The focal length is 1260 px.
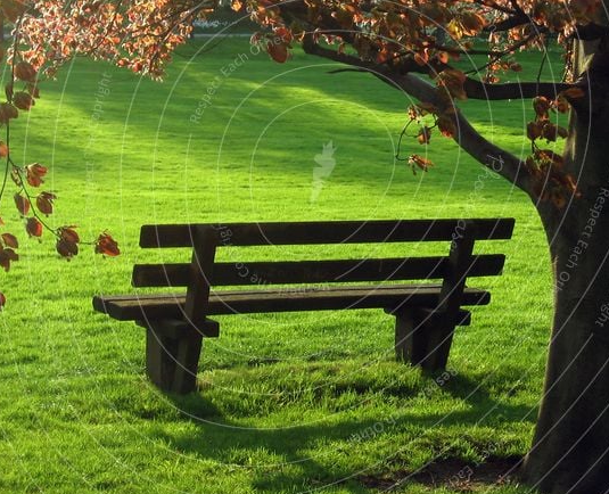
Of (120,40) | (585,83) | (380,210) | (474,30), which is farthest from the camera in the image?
(380,210)

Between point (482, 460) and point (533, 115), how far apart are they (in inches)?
1004

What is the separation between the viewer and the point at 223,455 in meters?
8.25

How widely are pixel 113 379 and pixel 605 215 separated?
435 centimetres

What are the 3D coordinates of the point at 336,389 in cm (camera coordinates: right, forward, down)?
(25, 983, 111)

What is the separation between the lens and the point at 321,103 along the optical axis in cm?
3672

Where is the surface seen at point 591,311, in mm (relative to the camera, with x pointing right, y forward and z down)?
(1756, 7681, 394)

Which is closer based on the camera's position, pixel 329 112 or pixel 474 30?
pixel 474 30

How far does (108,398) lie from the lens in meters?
9.49

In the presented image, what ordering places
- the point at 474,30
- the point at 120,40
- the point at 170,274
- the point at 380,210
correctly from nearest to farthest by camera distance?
the point at 474,30 → the point at 170,274 → the point at 120,40 → the point at 380,210

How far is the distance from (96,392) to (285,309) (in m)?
1.58

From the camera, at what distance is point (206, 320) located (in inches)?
369

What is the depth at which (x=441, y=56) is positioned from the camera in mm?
6869

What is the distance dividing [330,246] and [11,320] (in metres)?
5.83

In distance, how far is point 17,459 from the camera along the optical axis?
8132 millimetres

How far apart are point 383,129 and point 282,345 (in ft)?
70.4

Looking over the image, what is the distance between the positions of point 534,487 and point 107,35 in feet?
15.5

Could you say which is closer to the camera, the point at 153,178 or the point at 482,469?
the point at 482,469

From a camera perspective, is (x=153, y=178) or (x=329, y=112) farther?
(x=329, y=112)

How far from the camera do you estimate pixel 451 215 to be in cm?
1975

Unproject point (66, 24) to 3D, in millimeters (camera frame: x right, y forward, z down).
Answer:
(-1884, 9919, -1762)

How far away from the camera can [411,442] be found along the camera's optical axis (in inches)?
338

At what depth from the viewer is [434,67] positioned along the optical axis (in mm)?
6964
